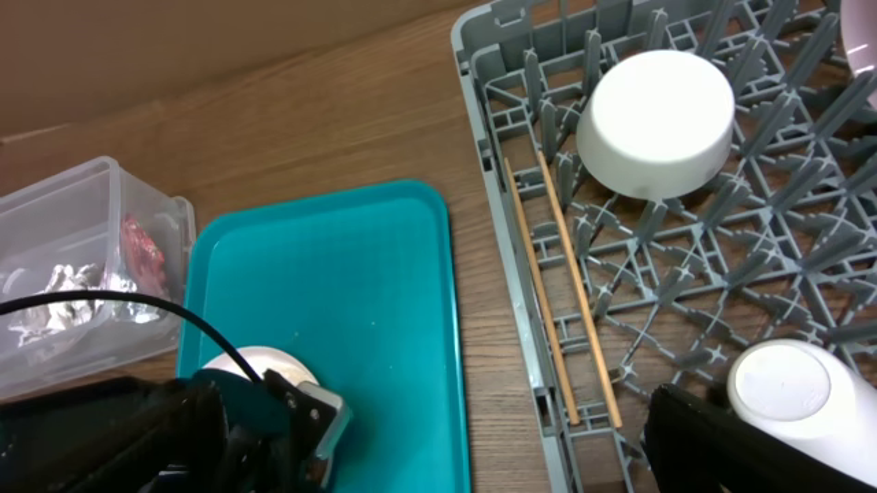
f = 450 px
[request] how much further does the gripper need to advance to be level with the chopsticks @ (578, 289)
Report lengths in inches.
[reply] approximately 9.7in
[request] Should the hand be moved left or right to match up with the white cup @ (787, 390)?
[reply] right
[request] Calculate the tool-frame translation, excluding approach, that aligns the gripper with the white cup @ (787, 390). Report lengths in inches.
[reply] 7.4in to the right, then 3.9in down
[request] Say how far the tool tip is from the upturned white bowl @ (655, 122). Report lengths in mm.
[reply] approximately 309mm
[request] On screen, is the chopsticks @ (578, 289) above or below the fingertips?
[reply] above
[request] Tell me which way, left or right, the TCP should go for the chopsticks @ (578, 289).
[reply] right
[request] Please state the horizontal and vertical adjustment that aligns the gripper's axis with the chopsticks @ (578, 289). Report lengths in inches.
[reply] 4.6in to the right, then 4.5in down
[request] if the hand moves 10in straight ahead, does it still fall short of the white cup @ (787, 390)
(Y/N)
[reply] N
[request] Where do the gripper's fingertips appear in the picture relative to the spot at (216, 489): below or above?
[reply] above
